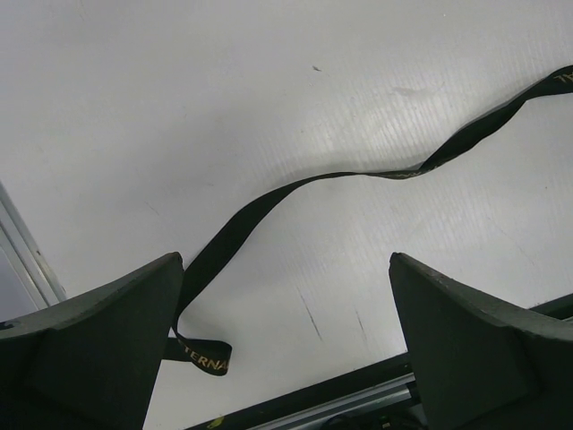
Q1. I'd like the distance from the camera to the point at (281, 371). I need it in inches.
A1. 13.3

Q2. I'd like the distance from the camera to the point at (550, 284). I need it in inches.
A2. 12.3

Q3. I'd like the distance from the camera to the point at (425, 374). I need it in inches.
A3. 4.3

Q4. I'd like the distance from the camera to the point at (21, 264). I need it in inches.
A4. 12.8

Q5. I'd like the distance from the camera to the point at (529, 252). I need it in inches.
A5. 12.1

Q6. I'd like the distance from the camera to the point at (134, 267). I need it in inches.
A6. 12.5

